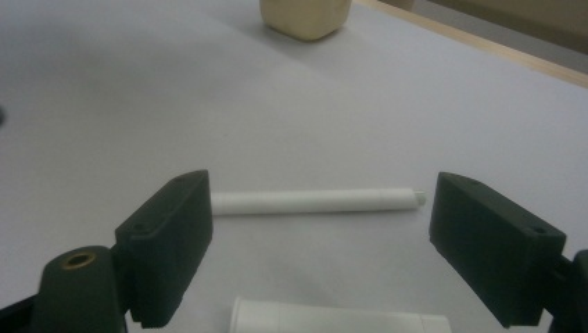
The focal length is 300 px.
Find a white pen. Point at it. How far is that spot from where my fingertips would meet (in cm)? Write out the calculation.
Where the fingertips would meet: pixel (317, 184), depth ≈ 11.2 cm
White pen: pixel (312, 201), depth ≈ 18.1 cm
Forward = object depth − fingertip depth = 18.1 − 11.2 = 6.9 cm
Right of the fingertips ≈ 0.3 cm
Down from the fingertips ≈ 1.5 cm
Total distance = √(forward² + right² + down²) = √(6.9² + 0.3² + 1.5²) = 7.1 cm
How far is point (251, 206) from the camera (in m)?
0.18
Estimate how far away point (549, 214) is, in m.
0.19
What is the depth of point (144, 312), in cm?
6.4
